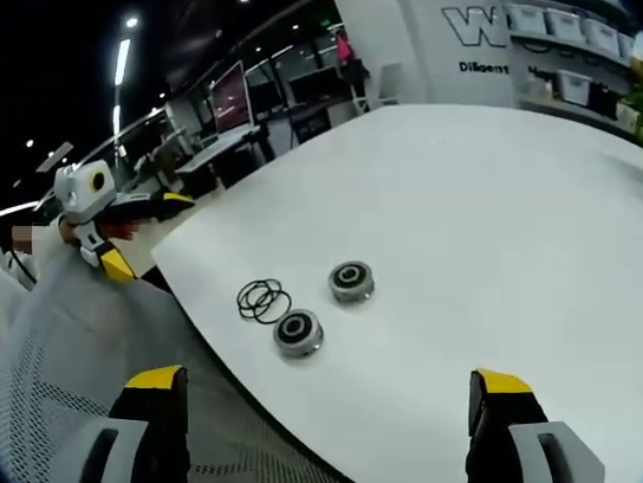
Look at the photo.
> Estimate depth: the spot at pixel (274, 314). (Unit: cm) Round it.
24
> How much farther into the scene does the spot at pixel (162, 145) lie than the wheels at (299, 332)? (Unit: cm) Round it.
294
> Say the depth of the spot at pixel (309, 314). (Unit: cm) Round it.
21
> How far from the spot at pixel (162, 145) is the wheels at (299, 332)? (Unit: cm) Round it.
416
> which is nearer, the spot at pixel (502, 182) or the spot at pixel (292, 367)
spot at pixel (292, 367)
> In terms of depth, which comes first from the camera: the spot at pixel (352, 127) or the spot at pixel (468, 366)?
spot at pixel (468, 366)
> Now find how far the spot at pixel (274, 314) is from the spot at pixel (352, 127). (Unit: cm) Round it.
78
